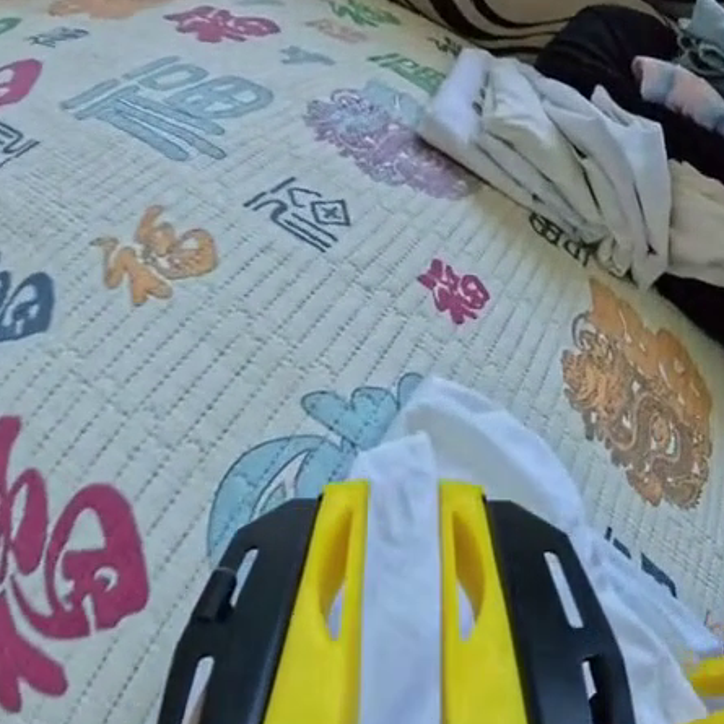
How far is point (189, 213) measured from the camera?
0.274m

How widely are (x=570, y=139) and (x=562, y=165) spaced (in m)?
0.025

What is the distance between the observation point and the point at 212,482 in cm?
19.6

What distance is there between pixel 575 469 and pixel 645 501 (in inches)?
2.55

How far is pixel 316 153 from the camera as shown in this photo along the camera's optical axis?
339mm

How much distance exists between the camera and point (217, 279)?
0.831ft

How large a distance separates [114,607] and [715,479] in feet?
1.381

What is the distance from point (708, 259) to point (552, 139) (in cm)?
17.8

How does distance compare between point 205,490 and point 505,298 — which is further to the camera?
point 505,298

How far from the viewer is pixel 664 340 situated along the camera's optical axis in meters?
0.363

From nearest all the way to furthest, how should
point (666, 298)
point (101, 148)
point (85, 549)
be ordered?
point (85, 549) → point (101, 148) → point (666, 298)

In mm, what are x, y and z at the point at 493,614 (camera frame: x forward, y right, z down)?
(71, 24, 45)

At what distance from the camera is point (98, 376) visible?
206mm

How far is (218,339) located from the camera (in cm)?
23.4

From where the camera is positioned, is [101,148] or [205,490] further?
[101,148]

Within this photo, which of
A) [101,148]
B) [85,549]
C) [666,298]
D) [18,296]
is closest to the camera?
[85,549]

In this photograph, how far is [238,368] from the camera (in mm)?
229

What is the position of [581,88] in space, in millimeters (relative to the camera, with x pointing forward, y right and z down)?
(397, 209, -290)

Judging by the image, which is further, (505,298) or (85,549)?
(505,298)

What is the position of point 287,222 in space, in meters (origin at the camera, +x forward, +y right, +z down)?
(0.291, -0.048, -0.091)

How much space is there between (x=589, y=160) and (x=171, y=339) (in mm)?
337

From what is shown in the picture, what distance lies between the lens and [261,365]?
0.234m

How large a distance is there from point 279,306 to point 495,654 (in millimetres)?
219
